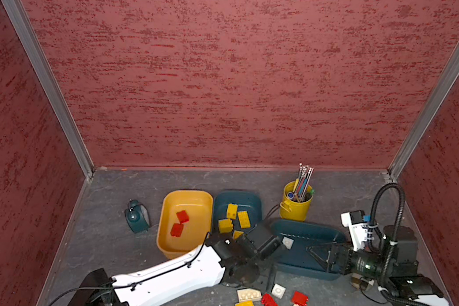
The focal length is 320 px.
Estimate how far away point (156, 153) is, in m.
1.23
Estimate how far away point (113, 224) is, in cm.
108.0
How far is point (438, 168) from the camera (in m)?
1.04
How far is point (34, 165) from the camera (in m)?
0.94
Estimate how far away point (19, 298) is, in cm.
86.8
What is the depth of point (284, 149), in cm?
120.5
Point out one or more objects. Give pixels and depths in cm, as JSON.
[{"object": "pens in cup", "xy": [305, 173], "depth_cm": 101.0}, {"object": "small teal bottle", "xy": [138, 214], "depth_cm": 100.6}, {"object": "yellow pen cup", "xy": [295, 205], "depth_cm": 101.9}]
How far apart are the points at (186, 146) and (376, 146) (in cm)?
71.6
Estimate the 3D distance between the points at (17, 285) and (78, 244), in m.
0.21
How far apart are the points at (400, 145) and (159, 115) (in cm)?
89.1
